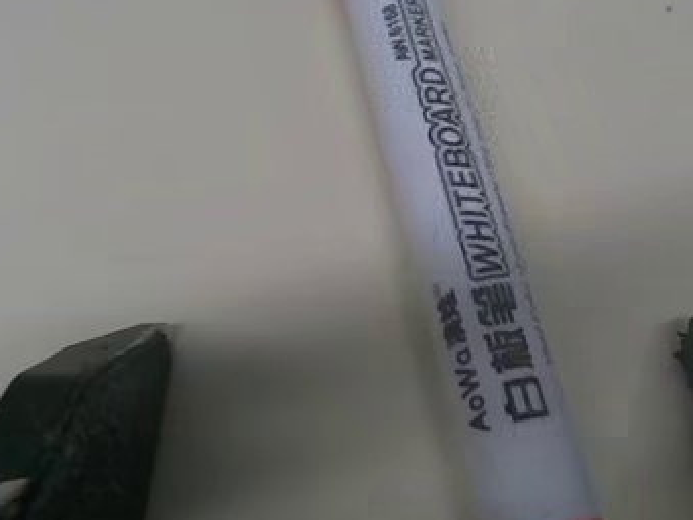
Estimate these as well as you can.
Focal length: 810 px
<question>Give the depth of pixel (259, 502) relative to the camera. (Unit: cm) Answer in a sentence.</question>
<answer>The distance between the lens and pixel (259, 502) is 10.6 cm.</answer>
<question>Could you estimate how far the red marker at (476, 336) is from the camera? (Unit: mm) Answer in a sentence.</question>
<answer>The distance between the lens and the red marker at (476, 336) is 102 mm.</answer>
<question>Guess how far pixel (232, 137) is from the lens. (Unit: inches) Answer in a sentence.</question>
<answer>The distance between the lens and pixel (232, 137) is 5.4 in.</answer>
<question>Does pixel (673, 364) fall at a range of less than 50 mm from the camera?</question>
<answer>Nope</answer>
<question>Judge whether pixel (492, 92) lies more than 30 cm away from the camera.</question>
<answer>Nope</answer>
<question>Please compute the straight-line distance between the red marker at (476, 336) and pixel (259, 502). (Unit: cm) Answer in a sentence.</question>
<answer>Between the red marker at (476, 336) and pixel (259, 502), the distance is 3.6 cm.</answer>
